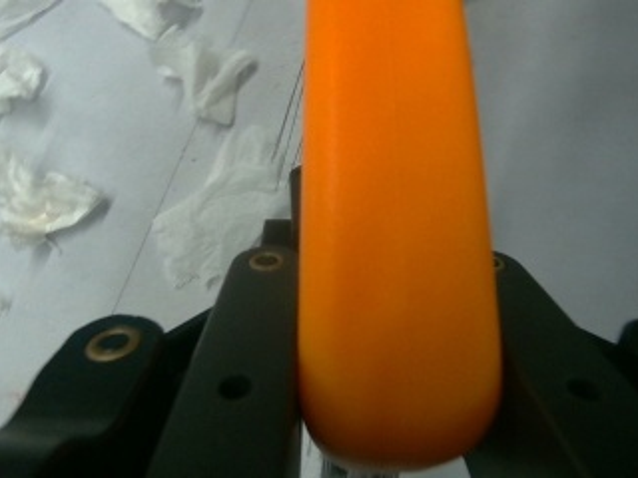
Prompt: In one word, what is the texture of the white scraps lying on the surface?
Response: Crumpled

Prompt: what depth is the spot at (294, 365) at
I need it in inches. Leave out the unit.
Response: 2.5

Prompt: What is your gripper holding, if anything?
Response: A smooth orange object

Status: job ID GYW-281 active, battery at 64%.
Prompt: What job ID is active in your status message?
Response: GYW-281

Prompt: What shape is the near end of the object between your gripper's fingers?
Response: It is rounded, with smoothly curved corners.

